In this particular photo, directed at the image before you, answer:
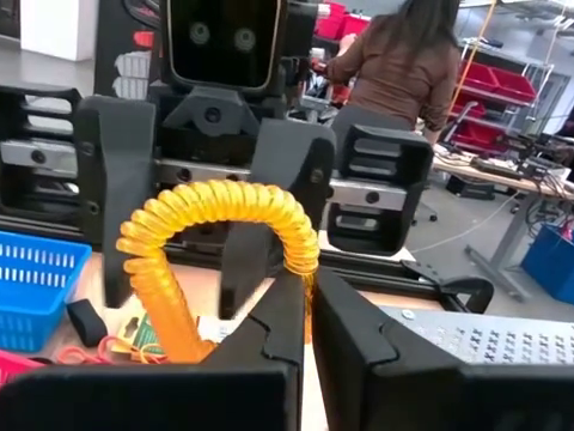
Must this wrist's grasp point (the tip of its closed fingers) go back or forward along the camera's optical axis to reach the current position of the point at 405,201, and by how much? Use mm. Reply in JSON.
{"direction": "forward", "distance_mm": 62}

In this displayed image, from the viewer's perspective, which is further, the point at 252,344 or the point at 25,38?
the point at 25,38

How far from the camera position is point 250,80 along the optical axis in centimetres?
16.8

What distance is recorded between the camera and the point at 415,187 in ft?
0.552

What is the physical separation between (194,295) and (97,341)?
0.425ft

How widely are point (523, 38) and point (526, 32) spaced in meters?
0.070

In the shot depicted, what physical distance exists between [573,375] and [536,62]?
5.864 metres

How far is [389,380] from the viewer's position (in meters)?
0.053

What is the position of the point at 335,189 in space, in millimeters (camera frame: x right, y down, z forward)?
(20, -11, 167)

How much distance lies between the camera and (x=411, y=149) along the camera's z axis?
0.168m

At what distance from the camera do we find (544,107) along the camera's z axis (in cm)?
495.1

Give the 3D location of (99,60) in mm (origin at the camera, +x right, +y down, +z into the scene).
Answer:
(-1909, -1578, 3831)

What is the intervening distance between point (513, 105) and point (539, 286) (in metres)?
2.260

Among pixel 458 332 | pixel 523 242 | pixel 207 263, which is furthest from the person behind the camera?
pixel 523 242

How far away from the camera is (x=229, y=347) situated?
62 millimetres

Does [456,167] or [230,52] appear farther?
[456,167]

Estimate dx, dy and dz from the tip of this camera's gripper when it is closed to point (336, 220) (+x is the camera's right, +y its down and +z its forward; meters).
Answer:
(0.019, -0.017, 0.076)

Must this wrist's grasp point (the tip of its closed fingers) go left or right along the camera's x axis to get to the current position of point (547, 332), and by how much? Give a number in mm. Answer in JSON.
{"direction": "right", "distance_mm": 206}

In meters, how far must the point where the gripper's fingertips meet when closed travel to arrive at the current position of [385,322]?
0.039

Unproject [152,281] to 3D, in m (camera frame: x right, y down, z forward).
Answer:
(-0.030, 0.015, 0.085)

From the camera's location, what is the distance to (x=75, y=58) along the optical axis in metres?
4.331

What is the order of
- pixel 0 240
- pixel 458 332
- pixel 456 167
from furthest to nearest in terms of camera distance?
pixel 456 167 > pixel 0 240 > pixel 458 332

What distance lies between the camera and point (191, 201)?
0.279 feet

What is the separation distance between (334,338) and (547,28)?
236.22 inches

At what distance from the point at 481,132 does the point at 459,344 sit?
3718mm

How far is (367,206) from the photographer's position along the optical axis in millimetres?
174
